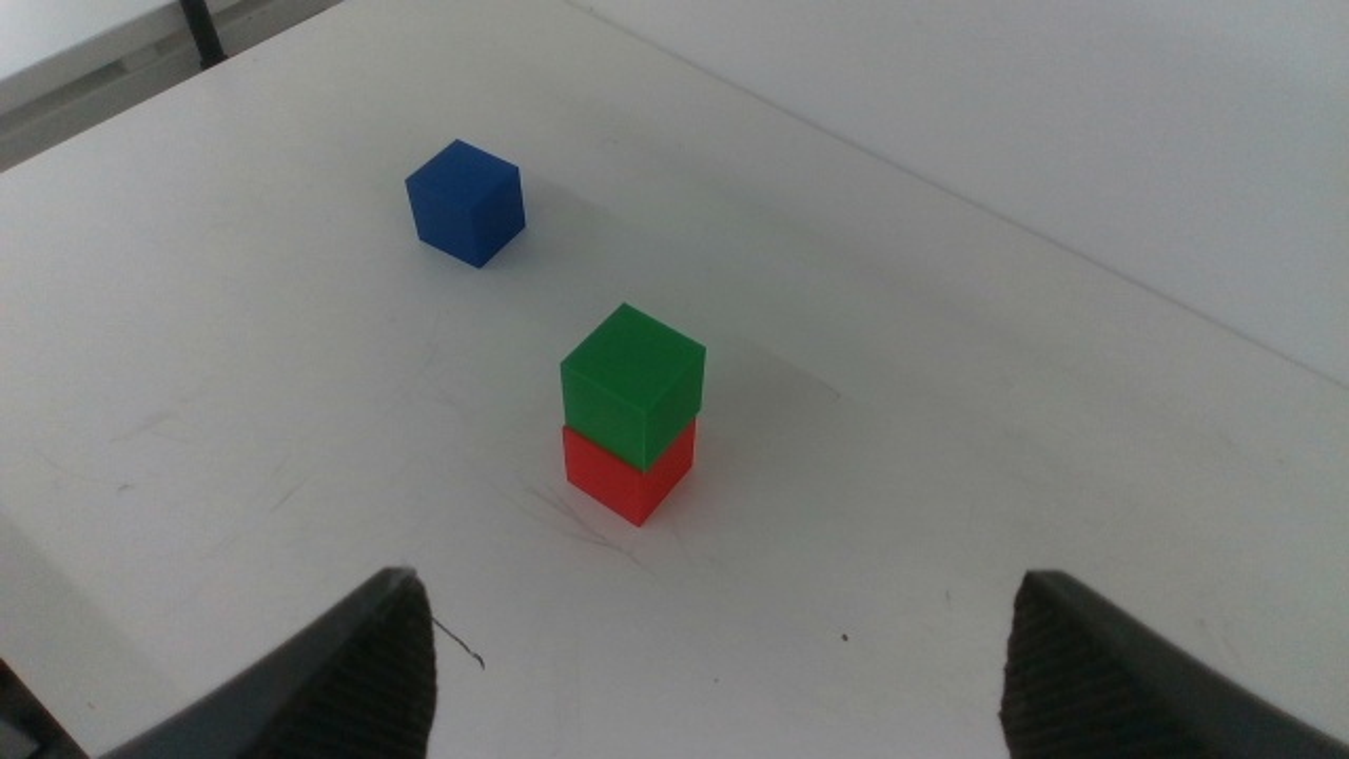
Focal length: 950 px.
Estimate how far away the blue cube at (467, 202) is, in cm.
61.2
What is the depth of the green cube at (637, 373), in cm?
47.9
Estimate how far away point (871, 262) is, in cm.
65.5
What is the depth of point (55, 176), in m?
0.67
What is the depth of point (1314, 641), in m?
0.50
